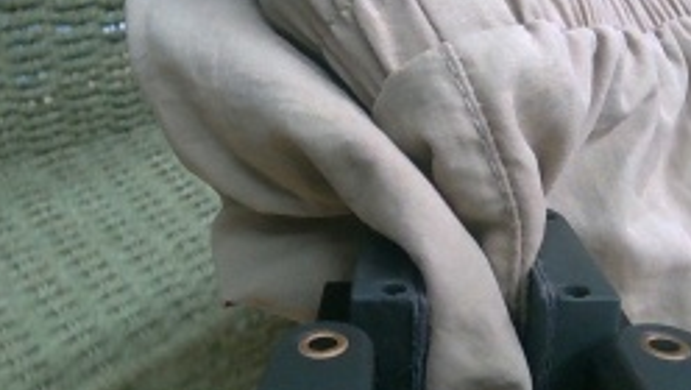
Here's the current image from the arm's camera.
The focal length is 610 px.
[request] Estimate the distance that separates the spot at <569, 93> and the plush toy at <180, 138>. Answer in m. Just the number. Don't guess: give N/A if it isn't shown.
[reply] N/A
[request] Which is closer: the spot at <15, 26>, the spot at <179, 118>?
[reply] spot at <179, 118>
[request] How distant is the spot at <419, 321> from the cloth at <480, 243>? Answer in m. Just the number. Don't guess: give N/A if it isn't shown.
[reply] 0.017
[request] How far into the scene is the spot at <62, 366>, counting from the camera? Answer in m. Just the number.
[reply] 0.301
